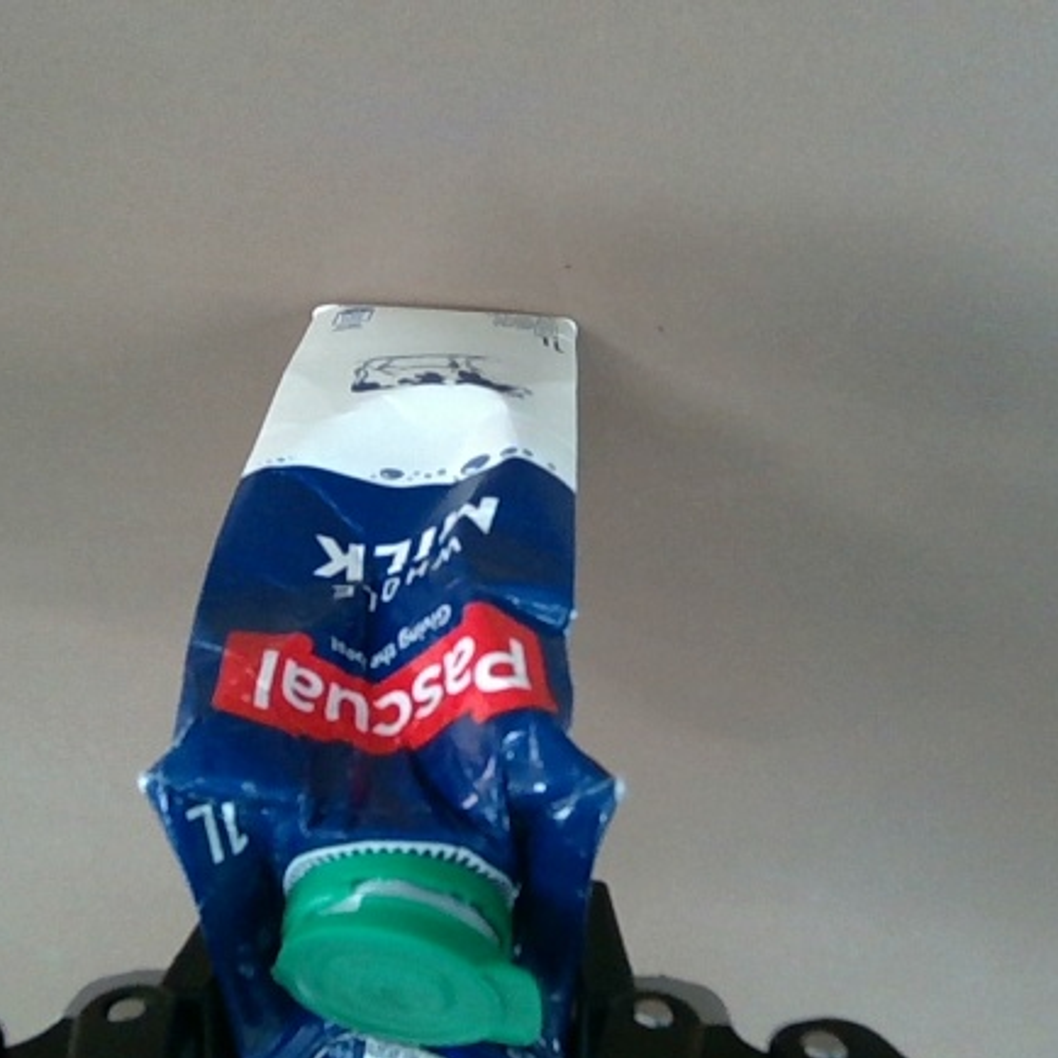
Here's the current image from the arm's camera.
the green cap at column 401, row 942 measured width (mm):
31
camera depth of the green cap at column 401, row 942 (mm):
110
